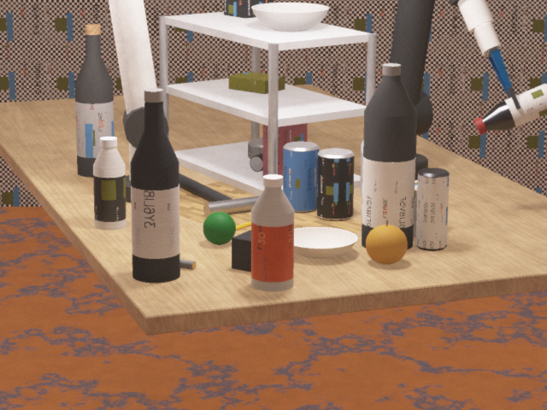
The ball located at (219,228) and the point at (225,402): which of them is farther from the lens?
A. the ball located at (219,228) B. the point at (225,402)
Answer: B. the point at (225,402)
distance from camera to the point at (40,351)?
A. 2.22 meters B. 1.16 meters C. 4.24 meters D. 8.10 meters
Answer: C. 4.24 meters
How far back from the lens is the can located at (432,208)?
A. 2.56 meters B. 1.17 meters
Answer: A. 2.56 meters
